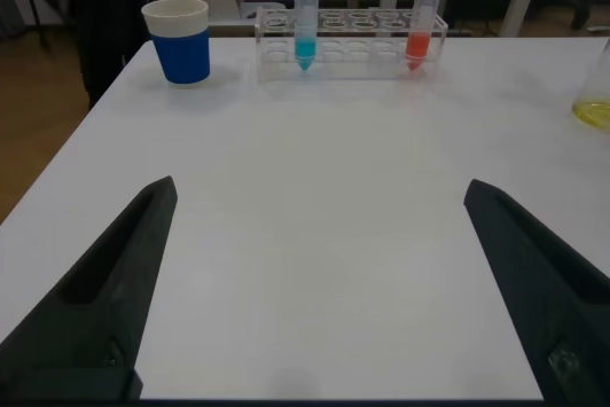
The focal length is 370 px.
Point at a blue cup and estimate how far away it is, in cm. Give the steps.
Position in the image: (177, 17)
Endpoints: (153, 43), (207, 42)
Span in the image = sqrt((207 - 153)**2 + (43 - 42)**2) = 54 px
Real span ~ 6.4 cm
Depth = focal length * real span / span in the image = 370 * 6.4 / 54 = 43.9 cm
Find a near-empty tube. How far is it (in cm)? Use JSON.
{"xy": [306, 38], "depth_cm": 47.0}
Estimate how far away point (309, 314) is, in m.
0.251
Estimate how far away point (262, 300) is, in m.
0.258
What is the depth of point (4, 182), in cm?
145.9
